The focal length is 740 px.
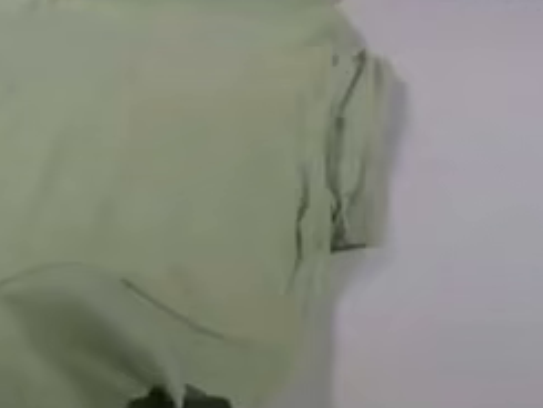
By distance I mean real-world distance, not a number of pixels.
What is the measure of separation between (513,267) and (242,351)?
15.5 cm

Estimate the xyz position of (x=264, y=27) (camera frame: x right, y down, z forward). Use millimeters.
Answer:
(-7, -134, 575)

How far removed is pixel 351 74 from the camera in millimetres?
520

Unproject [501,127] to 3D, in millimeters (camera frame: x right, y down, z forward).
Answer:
(145, -48, 503)

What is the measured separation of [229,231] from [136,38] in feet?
0.744

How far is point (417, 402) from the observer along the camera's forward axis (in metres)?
0.323

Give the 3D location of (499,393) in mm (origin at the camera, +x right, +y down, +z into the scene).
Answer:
(98, 83, 332)

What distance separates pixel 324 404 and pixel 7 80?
0.324 metres

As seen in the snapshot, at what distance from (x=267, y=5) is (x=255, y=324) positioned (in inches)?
13.45

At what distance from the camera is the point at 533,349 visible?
35.4 centimetres

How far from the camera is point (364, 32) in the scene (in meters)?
0.602

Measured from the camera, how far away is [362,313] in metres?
0.363

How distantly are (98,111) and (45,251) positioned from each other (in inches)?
5.28

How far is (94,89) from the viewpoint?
1.630ft

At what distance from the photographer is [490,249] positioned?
408mm

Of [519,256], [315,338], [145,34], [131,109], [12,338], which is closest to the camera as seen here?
[12,338]

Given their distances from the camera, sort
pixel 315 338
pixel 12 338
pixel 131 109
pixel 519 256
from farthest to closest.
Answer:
pixel 131 109 → pixel 519 256 → pixel 315 338 → pixel 12 338

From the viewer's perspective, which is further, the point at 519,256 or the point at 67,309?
the point at 519,256

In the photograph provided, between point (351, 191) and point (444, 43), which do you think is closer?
point (351, 191)

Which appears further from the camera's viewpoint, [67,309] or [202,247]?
[202,247]

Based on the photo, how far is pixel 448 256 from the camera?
15.76 inches

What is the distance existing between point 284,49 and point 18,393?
33.9 cm

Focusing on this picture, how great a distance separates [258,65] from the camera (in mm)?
528
